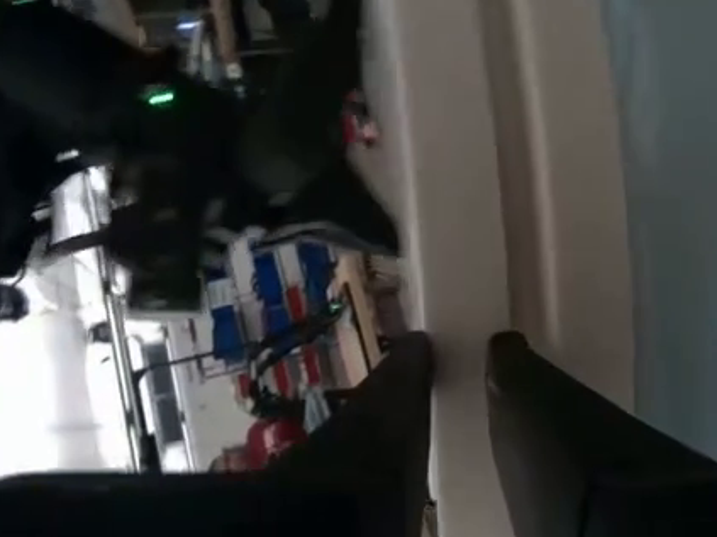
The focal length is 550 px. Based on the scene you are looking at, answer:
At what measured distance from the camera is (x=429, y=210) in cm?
10.6

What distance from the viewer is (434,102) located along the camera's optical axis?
4.18 inches

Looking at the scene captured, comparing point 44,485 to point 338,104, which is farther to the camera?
point 338,104

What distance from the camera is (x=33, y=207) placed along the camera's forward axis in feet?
0.877

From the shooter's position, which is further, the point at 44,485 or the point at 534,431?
the point at 534,431

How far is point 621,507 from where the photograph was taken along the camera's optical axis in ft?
0.168

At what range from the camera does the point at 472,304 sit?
0.106 m

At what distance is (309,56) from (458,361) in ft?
0.561

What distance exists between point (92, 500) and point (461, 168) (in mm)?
85

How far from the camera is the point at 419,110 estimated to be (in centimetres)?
10.6

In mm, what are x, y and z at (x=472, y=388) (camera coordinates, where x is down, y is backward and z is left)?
(24, -107, -23)

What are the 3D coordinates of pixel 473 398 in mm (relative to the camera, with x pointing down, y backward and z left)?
(26, -107, -23)

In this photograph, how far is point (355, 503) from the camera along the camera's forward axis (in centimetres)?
3.6

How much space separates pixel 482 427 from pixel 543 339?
21mm

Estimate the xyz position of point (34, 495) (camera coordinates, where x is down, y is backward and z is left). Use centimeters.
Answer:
(1.5, -3.7, 2.1)

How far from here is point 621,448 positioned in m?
0.060

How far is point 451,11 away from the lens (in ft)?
0.347

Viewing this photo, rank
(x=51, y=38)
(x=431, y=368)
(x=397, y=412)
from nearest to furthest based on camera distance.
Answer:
1. (x=397, y=412)
2. (x=431, y=368)
3. (x=51, y=38)

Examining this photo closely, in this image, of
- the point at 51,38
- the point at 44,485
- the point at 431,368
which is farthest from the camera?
the point at 51,38

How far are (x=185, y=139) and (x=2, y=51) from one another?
0.250 feet

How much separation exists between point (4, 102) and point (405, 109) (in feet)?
0.686

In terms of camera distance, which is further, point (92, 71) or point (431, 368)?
point (92, 71)
